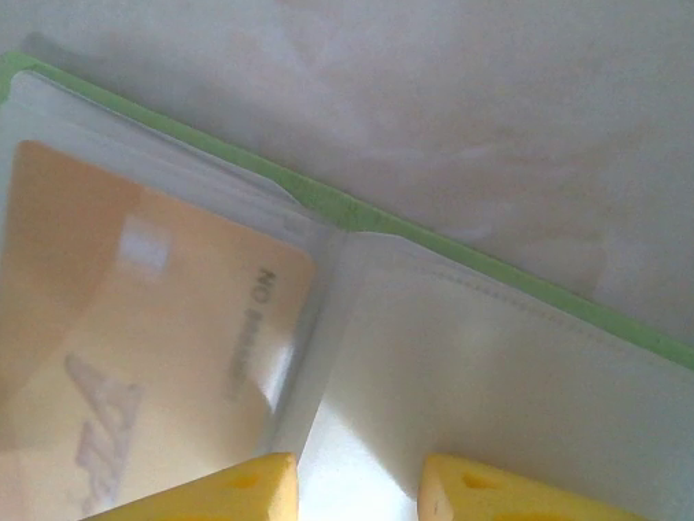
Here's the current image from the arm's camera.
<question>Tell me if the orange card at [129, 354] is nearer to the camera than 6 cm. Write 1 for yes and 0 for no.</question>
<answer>0</answer>
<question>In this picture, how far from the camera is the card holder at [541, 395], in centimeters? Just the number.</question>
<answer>8</answer>
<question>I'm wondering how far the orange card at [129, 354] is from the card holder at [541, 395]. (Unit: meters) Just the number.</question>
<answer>0.07</answer>
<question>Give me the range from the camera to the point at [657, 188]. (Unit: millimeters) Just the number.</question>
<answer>73</answer>
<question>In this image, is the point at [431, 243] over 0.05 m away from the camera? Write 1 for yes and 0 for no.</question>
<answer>1</answer>
